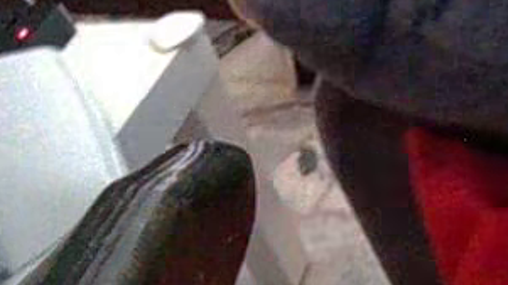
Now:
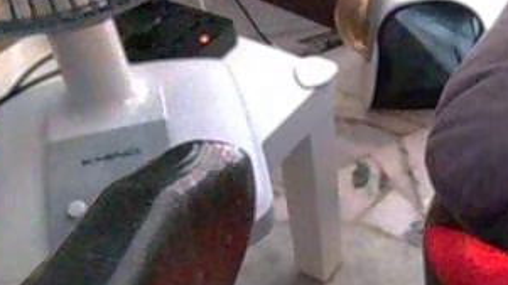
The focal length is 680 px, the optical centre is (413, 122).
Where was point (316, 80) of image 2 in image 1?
[178, 38]
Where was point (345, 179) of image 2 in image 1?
[290, 170]
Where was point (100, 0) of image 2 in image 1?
out of view
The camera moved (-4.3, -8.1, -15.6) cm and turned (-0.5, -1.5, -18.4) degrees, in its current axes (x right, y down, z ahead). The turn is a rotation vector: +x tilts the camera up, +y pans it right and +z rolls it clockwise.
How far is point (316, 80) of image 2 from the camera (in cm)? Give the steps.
In image 1: (178, 38)
Lens distortion: small
Without the rotation = (178, 38) rotated by (0.5, 1.5, 18.4) degrees = (236, -34)
Disparity in y = -34 - 80 = -114 px
Pixels from centre = -34 - 122 = -156 px
Depth = (focal length * move down - pixels from centre * move ahead) / disparity = (680 * (-8.1) - (-156) * (-15.6)) / (-114) = (-5508 - 2433.6) / (-114) = -7941.6 / (-114) = 69.7 cm
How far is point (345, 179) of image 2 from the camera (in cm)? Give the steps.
In image 1: (290, 170)
Lens distortion: small
Without the rotation = (290, 170) rotated by (0.5, 1.5, 18.4) degrees = (300, 126)
Disparity in y = 126 - 179 = -53 px
Pixels from centre = 126 - 122 = 4 px
Depth = (focal length * move down - pixels from centre * move ahead) / disparity = (680 * (-8.1) - 4 * (-15.6)) / (-53) = (-5508 - (-62.4)) / (-53) = -5445.6 / (-53) = 102.7 cm
